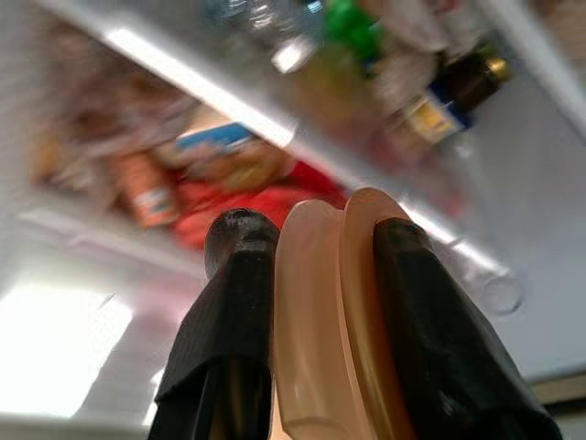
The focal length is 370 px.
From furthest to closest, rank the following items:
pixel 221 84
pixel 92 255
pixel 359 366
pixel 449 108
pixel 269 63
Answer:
pixel 449 108 → pixel 92 255 → pixel 269 63 → pixel 221 84 → pixel 359 366

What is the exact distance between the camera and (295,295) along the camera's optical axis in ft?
0.23

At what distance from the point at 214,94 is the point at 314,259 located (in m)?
0.21

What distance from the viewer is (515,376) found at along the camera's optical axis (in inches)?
2.20

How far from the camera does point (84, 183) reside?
342mm

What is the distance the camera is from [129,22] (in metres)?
0.22

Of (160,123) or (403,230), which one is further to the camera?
(160,123)

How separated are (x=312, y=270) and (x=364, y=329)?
0.054 ft

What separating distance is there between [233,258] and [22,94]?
0.888 feet

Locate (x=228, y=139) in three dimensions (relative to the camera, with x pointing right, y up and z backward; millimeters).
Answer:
(-77, 89, -411)

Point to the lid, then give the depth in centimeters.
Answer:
[334, 321], 6.8 centimeters

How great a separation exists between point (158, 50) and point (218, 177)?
0.21 metres

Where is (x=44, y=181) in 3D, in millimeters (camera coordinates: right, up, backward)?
(-223, 34, -322)

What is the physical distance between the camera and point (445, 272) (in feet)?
0.22

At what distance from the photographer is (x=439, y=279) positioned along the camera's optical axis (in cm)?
6.5

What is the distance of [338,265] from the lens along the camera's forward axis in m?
0.07

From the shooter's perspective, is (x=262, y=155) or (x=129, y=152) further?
(x=262, y=155)

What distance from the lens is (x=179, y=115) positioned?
34.3cm
